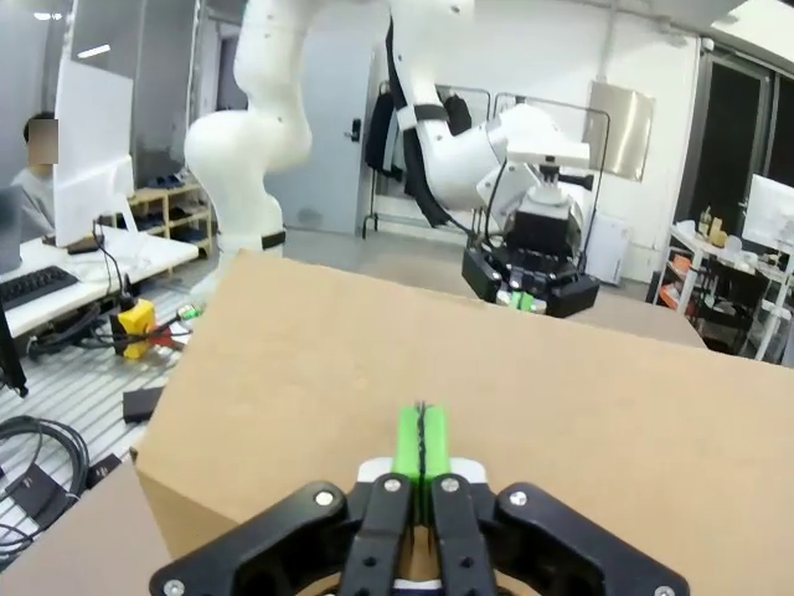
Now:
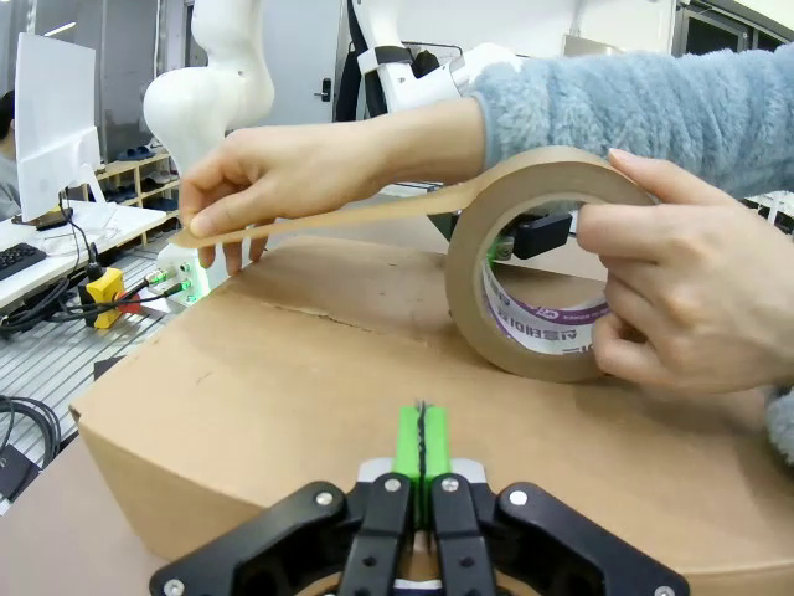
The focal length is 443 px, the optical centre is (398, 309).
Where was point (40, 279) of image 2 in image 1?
[70, 304]
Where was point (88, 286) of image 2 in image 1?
[120, 316]
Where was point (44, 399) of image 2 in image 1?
[71, 423]
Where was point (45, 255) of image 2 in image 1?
[76, 280]
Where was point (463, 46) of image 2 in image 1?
[492, 92]
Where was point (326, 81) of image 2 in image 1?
[357, 121]
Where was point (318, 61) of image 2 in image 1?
[350, 102]
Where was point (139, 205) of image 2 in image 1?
[167, 234]
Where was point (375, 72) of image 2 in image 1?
[413, 130]
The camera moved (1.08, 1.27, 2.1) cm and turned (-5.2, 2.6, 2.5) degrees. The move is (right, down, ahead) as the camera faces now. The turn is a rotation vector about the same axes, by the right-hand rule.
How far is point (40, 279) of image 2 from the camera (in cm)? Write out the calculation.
In image 1: (70, 304)
Lens distortion: too large to triangulate
Estimated depth ≈ 63.9 cm
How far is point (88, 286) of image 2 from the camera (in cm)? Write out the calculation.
In image 1: (120, 316)
Lens distortion: too large to triangulate
Estimated depth ≈ 59.5 cm
